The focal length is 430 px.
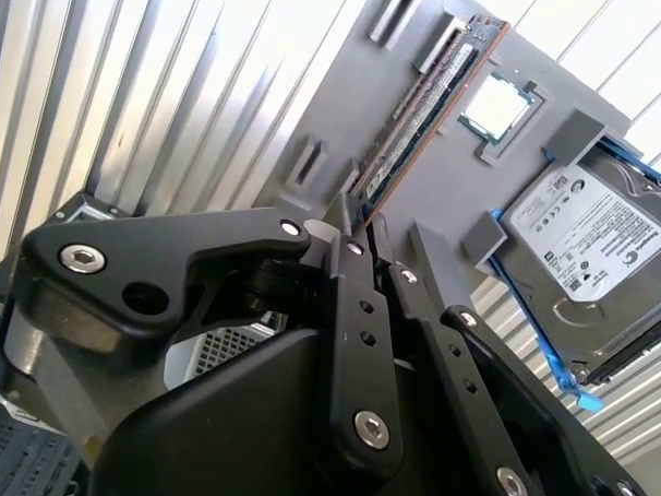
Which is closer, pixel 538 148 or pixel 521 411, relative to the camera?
pixel 521 411

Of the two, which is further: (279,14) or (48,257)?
(279,14)

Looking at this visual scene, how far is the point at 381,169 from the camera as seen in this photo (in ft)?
0.498

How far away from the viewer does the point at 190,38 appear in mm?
276

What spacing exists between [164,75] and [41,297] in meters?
0.267

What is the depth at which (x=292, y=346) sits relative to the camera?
82 mm

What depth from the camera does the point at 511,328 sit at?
1.358 ft

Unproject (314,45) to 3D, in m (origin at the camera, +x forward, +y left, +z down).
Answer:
(0.279, 0.010, -0.132)

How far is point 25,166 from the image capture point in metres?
0.321

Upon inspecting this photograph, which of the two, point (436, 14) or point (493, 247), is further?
point (493, 247)

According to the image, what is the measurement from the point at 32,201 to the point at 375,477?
37.4cm

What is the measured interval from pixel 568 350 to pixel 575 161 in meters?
0.123

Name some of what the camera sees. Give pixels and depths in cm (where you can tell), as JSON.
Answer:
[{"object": "ram", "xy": [423, 102]}, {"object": "square processor chip", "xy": [502, 108], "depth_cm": 28.8}, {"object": "grey fixture", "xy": [341, 113], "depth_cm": 29.8}, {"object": "silver hard drive", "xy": [579, 232], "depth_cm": 26.6}]

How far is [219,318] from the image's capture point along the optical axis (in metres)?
0.102

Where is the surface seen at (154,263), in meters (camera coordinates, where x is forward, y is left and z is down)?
(0.075, 0.031, 0.003)

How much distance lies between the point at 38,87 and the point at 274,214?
27.5 cm

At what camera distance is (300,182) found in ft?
0.997

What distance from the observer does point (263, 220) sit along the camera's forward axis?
109 mm
